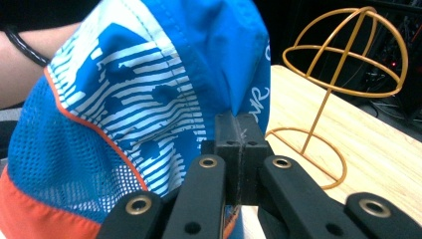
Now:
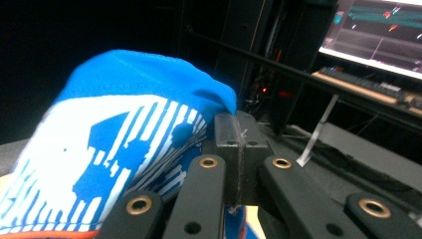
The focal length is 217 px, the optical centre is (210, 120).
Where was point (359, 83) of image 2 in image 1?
out of view
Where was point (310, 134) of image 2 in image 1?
out of view
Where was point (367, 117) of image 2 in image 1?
out of view
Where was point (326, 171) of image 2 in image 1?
out of view
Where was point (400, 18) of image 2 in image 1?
out of view
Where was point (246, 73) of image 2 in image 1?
[378, 35]
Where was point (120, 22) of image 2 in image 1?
out of view
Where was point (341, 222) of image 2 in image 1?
on the gripper
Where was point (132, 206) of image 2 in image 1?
on the gripper
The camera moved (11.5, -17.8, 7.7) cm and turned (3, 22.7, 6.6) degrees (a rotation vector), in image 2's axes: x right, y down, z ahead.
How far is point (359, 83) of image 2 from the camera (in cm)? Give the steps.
Same point in image 1: out of view, so can't triangulate
Depth ~ 116.3 cm
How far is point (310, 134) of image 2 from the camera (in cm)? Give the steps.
Same point in image 1: out of view, so can't triangulate
Depth ~ 203.8 cm
